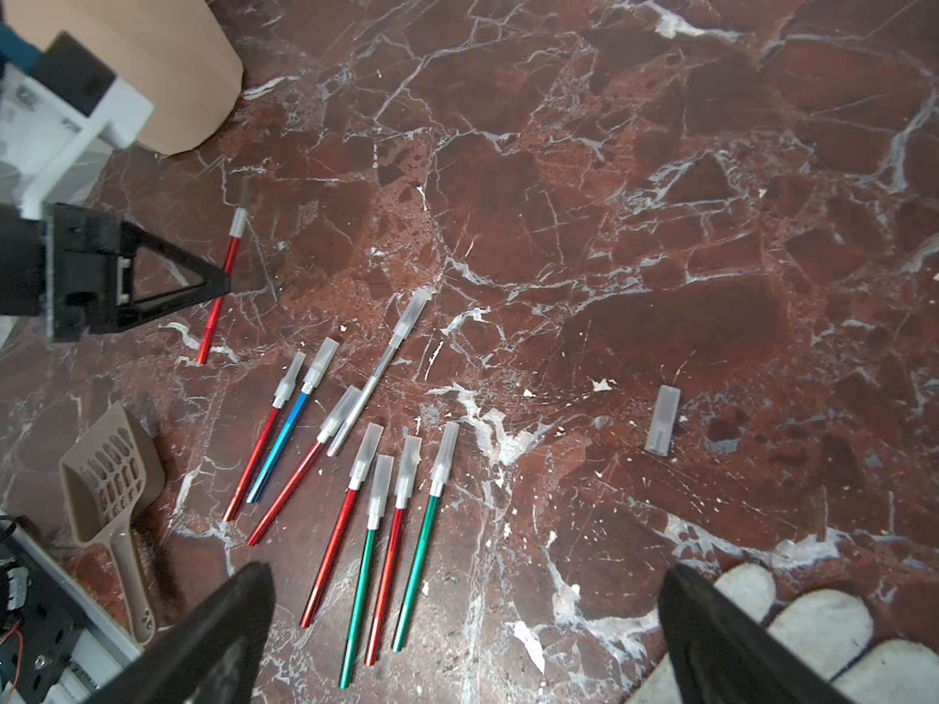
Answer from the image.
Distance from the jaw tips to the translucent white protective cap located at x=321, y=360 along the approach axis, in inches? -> Roughly 9.2 inches.
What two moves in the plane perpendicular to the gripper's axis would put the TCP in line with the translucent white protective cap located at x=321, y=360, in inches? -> It's 4.8 inches left and 2.6 inches down in the gripper's frame.
